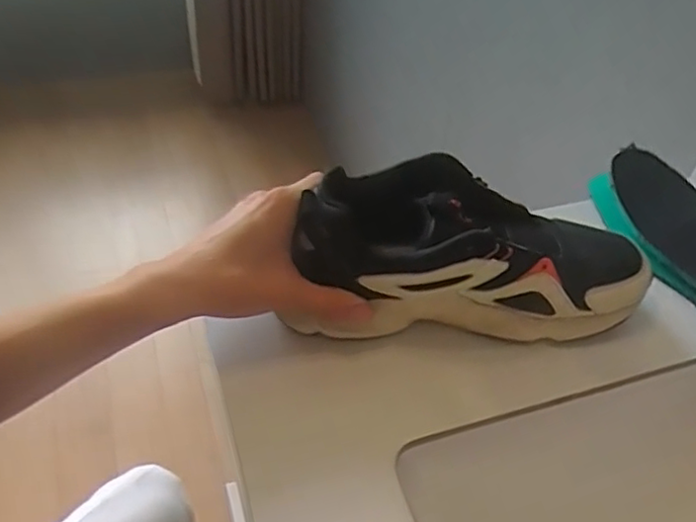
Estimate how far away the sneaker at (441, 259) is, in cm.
46.2
